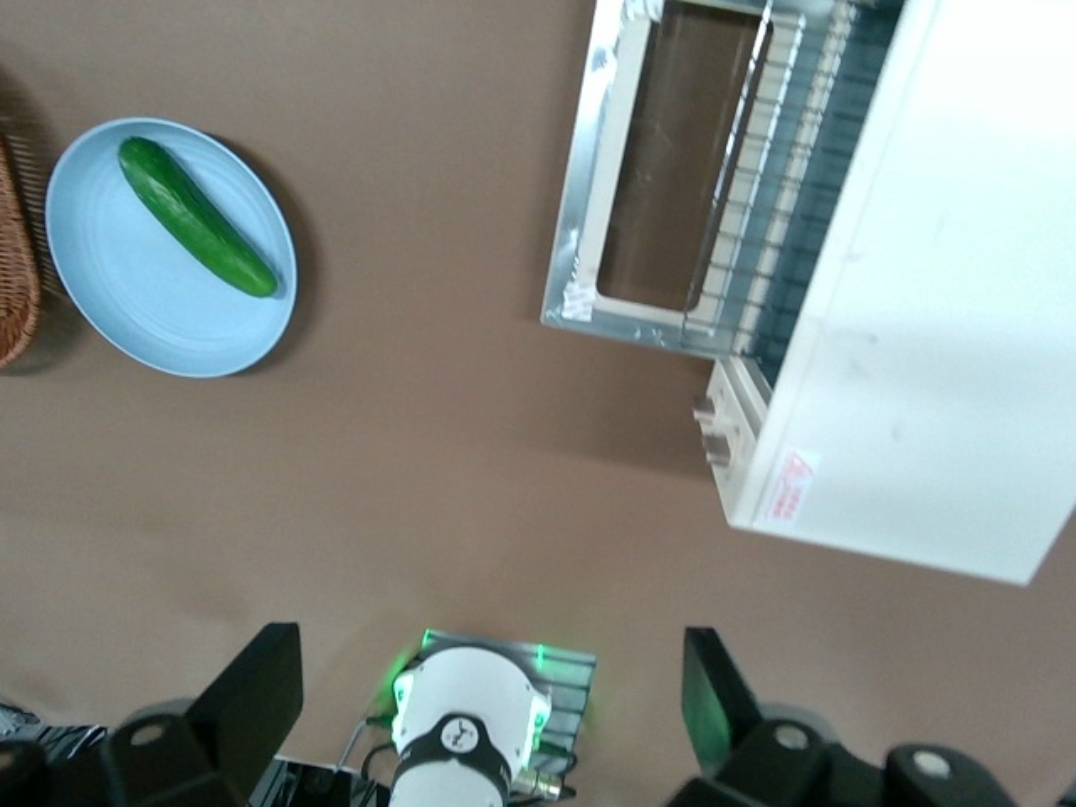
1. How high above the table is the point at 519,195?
about 0.0 inches
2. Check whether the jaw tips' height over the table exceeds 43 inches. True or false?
false
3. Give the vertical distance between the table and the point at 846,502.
about 8.1 inches
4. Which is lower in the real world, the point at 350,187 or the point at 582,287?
the point at 350,187
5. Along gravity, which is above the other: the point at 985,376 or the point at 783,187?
the point at 985,376
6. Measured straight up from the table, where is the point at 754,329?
about 1.7 inches
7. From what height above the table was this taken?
about 22.4 inches
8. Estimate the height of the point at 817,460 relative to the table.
about 8.1 inches
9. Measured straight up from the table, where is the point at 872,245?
about 8.1 inches
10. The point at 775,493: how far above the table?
about 8.1 inches
